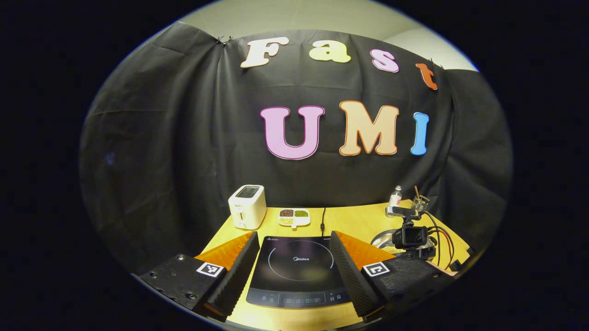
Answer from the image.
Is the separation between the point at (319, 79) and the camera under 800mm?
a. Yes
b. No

a

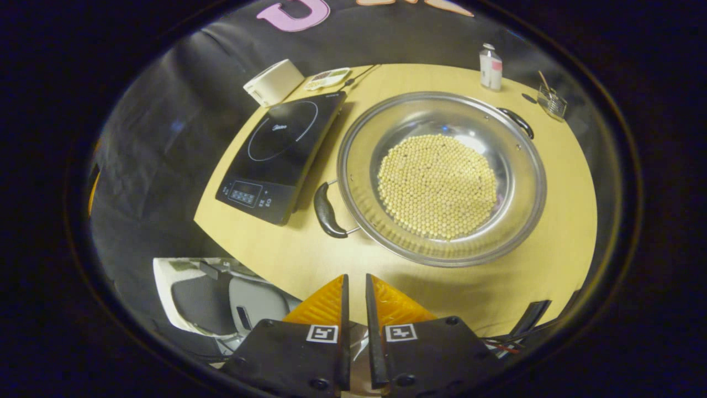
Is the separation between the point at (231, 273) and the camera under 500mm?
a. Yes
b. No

b

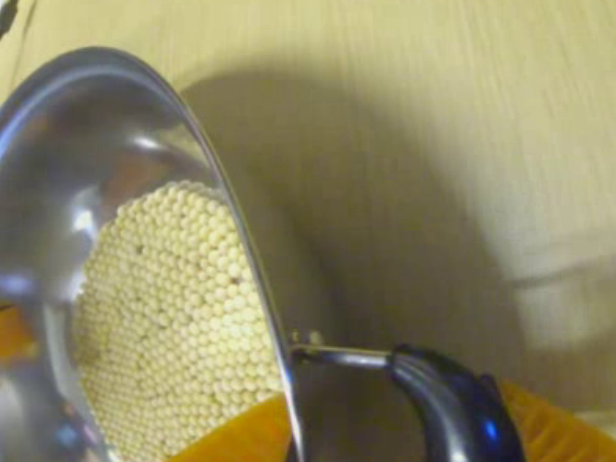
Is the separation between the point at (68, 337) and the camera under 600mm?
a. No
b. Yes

b

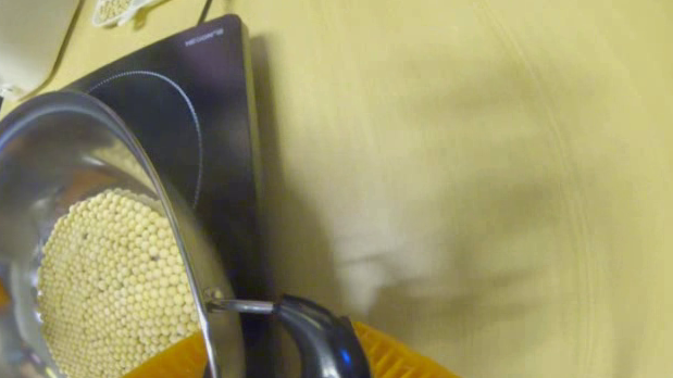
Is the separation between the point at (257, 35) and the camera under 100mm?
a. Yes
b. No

b

